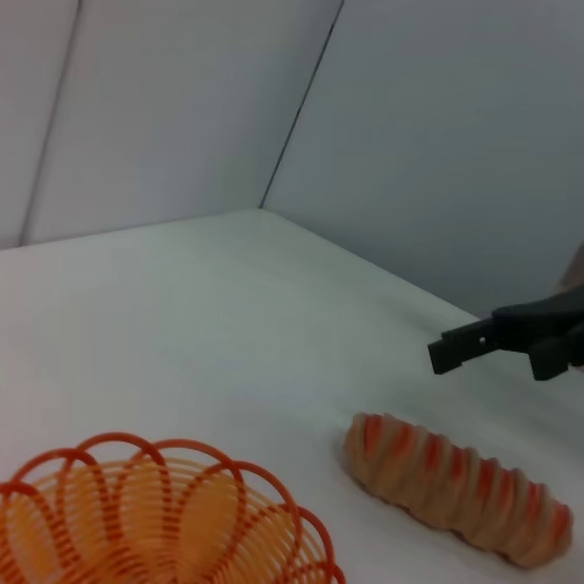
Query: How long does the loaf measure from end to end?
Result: Approx. 13 centimeters
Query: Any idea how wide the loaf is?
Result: Approx. 5 centimeters
